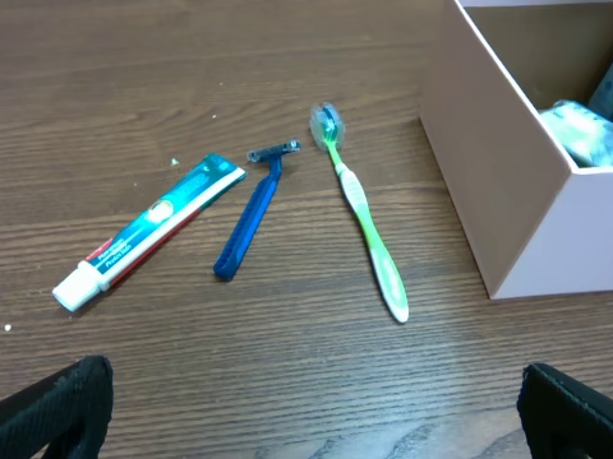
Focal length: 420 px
Operator: how far is point (107,273) from point (15,168) in real life
Robot: Approximately 6.1 in.
Operator: how far is point (484,288) from point (249,404) in real life
Robot: Approximately 5.9 in.
Operator: how far is point (156,79) from point (388,411) in real life
Robot: Approximately 14.2 in.
